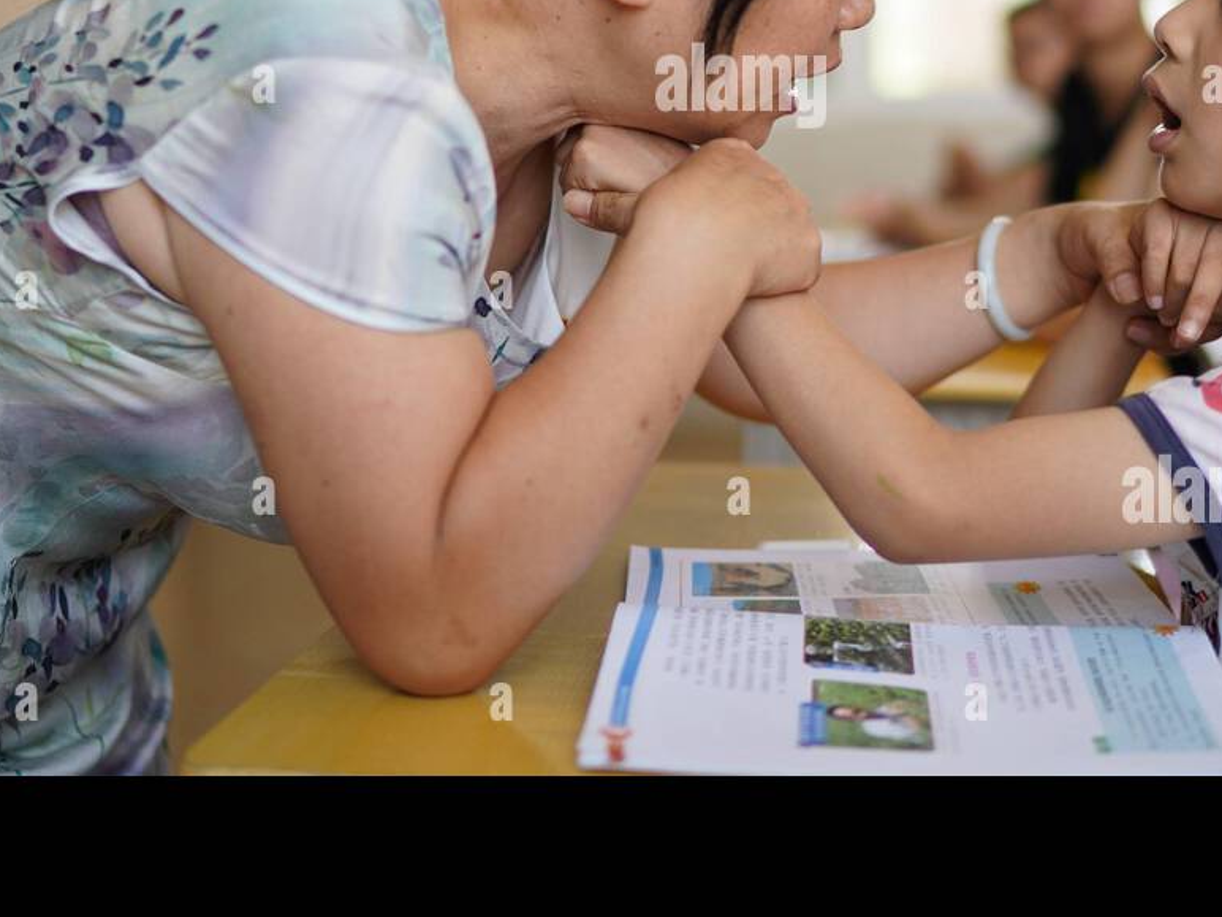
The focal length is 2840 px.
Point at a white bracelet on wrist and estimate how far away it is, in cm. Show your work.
Location: (993, 281)
Edge pixels: (986, 224), (1007, 336)
Apparent size = √((1007 - 986)² + (336 - 224)²) = 114 px
Actual size ≈ 6.6 cm
Depth = focal length · actual size / apparent size = 2840 · 6.6 / 114 = 164.4 cm
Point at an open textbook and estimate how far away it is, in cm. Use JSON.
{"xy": [904, 670], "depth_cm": 126.7}
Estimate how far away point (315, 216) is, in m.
1.219
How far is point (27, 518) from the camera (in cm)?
135.1
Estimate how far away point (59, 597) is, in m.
1.400
